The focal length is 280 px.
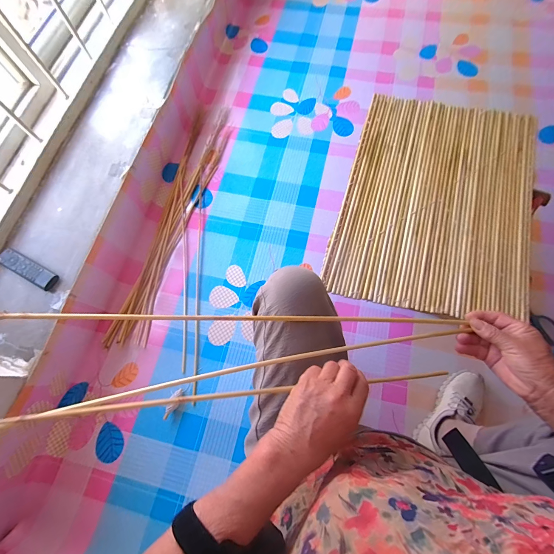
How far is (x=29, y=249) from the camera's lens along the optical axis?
699mm

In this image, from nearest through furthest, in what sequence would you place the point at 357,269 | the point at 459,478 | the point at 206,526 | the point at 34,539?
the point at 206,526, the point at 459,478, the point at 357,269, the point at 34,539

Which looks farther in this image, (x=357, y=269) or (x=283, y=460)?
(x=357, y=269)

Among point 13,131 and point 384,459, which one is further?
point 13,131

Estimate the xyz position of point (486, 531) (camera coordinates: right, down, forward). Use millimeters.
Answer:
(156, 190, 199)

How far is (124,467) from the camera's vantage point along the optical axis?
0.658 meters

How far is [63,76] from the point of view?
2.683 feet

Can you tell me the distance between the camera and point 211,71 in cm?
106.2

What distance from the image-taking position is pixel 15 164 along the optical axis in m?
0.742

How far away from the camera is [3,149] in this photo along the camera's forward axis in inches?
27.92

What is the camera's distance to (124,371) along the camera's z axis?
0.747m

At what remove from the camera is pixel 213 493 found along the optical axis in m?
0.252

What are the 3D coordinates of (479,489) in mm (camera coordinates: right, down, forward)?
(211, 222, 278)

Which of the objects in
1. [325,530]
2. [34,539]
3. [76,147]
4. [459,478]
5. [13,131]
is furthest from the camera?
[76,147]

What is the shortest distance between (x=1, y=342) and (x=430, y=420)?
958 mm

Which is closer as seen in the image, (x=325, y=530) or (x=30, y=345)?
(x=325, y=530)

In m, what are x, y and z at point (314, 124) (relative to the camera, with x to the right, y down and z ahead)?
(0.127, -0.513, 0.970)

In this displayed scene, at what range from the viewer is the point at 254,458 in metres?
0.268

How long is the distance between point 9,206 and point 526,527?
1067mm

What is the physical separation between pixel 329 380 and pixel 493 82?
130.1cm

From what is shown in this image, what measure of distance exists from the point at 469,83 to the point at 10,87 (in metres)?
1.302

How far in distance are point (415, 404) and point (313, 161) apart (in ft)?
2.529

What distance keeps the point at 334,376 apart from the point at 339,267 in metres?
0.255
